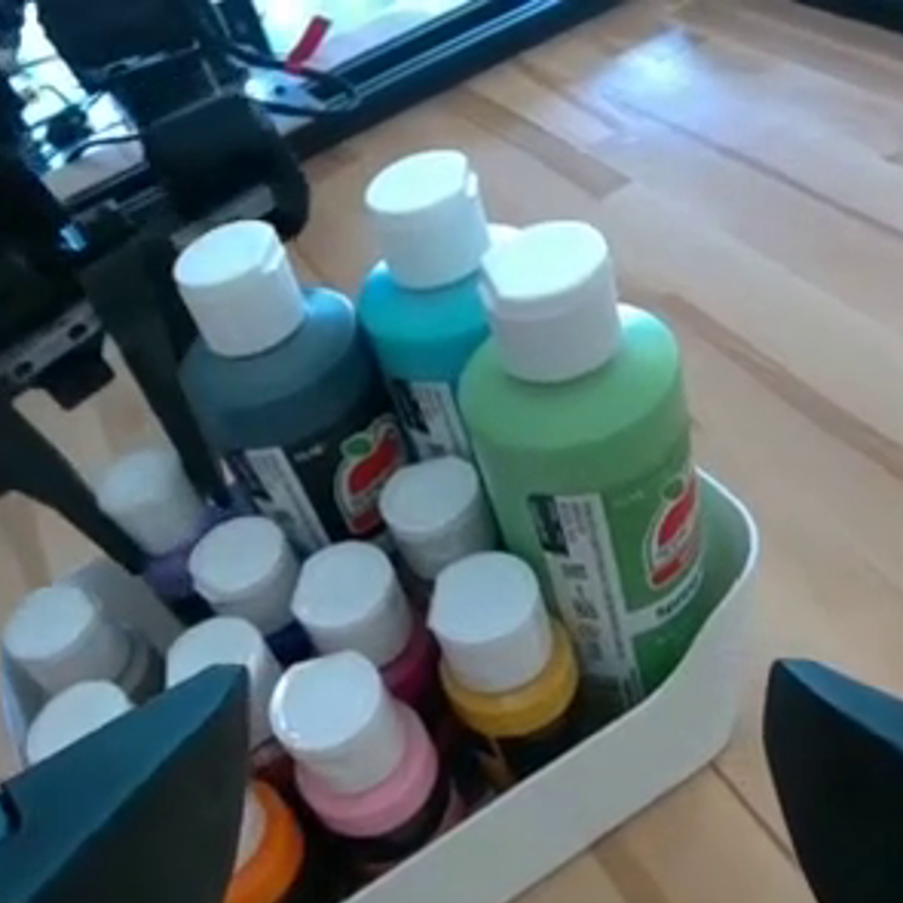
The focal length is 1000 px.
Question: Claim one says the large green bottle at (x=570, y=393) is the smaller object; claim two says the cap at (x=549, y=292) is the smaller object. Which is right, claim two or claim one?
Answer: claim two

Question: If both were moved onto an empty tray, which would take up more of its surface, the large green bottle at (x=570, y=393) or the cap at (x=549, y=292)?
Answer: the large green bottle

